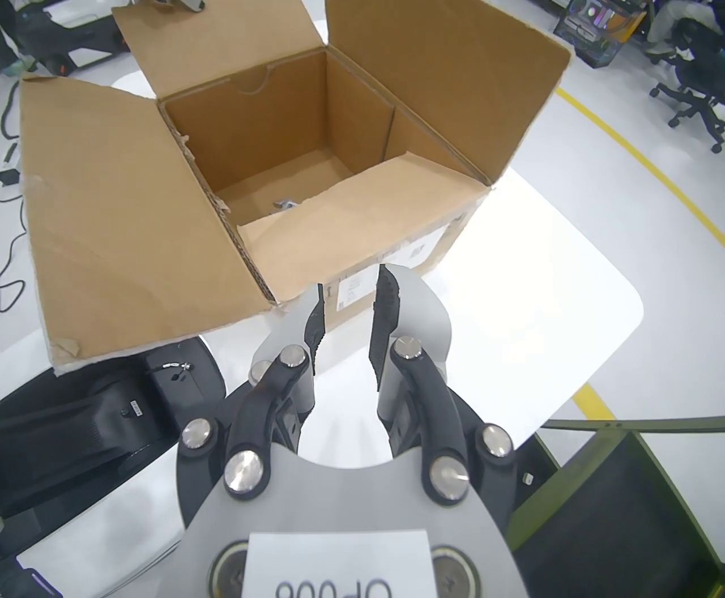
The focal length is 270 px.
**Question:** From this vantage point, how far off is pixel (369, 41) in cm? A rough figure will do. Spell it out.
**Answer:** Twenty-seven centimetres

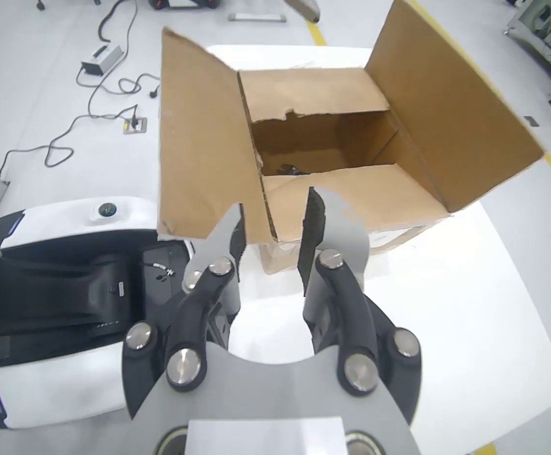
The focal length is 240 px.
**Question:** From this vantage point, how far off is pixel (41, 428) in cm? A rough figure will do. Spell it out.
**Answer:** Sixty-nine centimetres

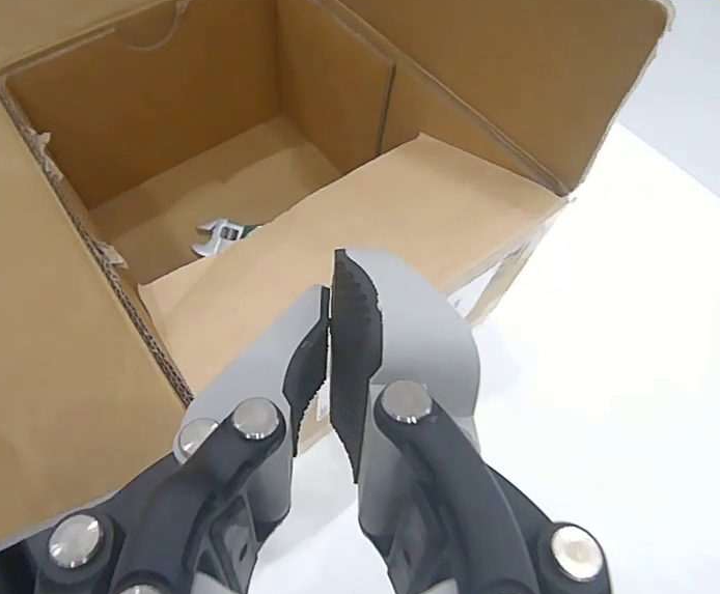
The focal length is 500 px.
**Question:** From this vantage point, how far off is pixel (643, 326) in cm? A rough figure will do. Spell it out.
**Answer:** Forty-two centimetres

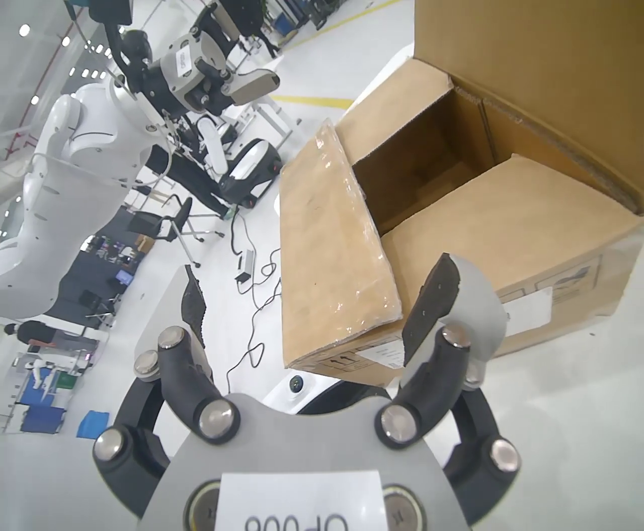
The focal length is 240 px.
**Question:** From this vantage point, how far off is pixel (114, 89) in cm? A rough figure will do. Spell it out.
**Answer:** Twenty-four centimetres

